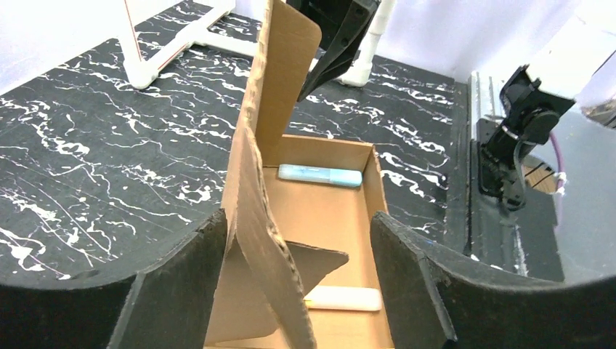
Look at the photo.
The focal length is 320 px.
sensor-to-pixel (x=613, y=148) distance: 60.8 cm
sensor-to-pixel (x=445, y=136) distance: 56.9 cm
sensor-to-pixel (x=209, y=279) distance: 12.1 cm
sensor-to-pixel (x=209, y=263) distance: 12.1 cm
